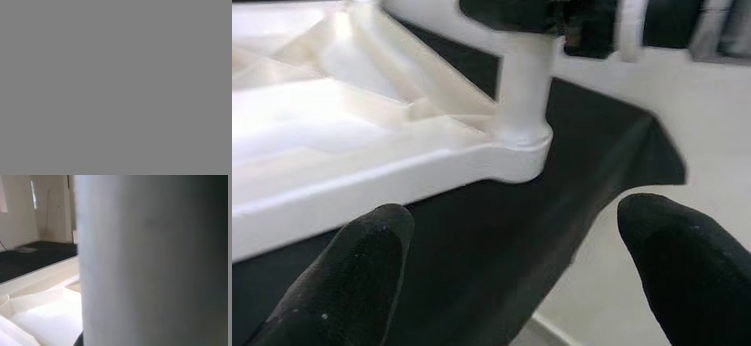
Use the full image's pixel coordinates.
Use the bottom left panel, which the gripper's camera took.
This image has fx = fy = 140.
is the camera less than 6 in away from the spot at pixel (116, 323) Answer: Yes.
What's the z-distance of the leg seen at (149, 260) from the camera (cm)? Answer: 4.5 cm.
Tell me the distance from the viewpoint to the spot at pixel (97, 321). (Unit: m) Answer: 0.067 m.
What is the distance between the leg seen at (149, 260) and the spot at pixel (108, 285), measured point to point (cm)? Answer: 2.2 cm.
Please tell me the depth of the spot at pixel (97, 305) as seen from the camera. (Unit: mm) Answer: 65 mm.
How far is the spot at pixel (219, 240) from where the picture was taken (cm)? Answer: 5.1 cm.
